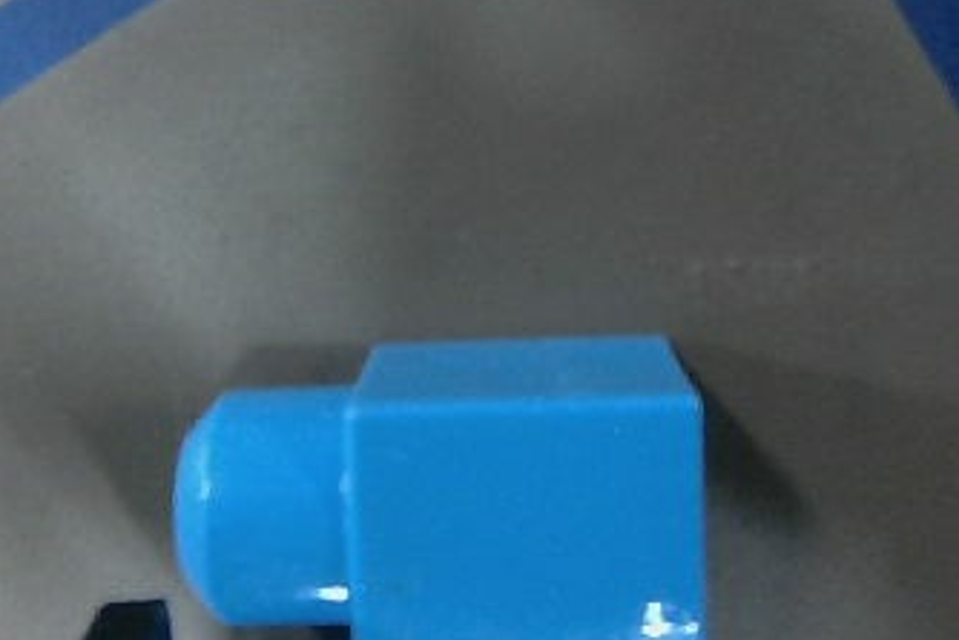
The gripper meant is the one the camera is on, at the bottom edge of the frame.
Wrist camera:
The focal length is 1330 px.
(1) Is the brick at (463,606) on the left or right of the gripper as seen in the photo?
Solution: left
